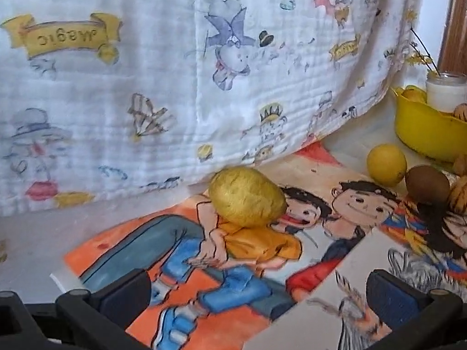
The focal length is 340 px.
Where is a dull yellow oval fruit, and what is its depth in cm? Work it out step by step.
Location: (246, 199)
Edge pixels: (215, 175), (274, 221)
Apparent size = √((274 − 215)² + (221 − 175)²) = 75 px
Actual size ≈ 6.7 cm
Depth = focal length × actual size / apparent size = 340 × 6.7 / 75 = 30.4 cm
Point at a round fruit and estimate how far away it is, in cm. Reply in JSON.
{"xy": [386, 160], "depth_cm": 41.9}
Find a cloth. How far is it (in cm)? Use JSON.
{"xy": [107, 37], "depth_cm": 16.8}
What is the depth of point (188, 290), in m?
0.23
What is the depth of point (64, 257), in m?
0.23
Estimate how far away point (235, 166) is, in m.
0.31
